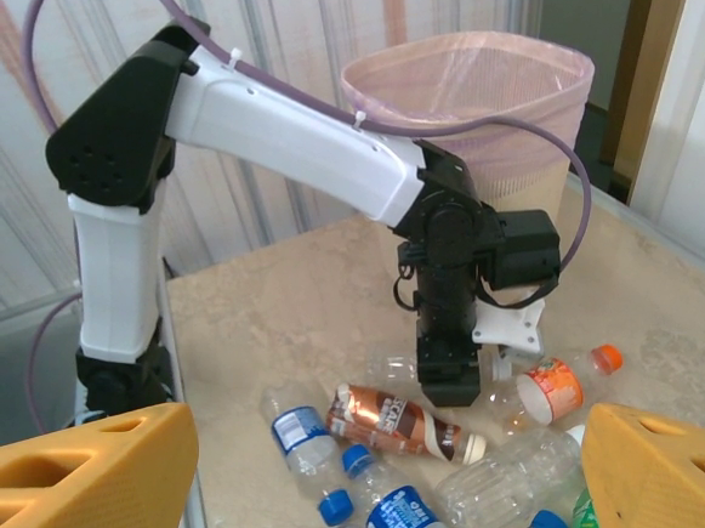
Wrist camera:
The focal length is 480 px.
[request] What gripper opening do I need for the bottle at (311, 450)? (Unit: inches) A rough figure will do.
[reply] 2 inches.
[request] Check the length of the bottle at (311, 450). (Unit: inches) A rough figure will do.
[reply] 6 inches.
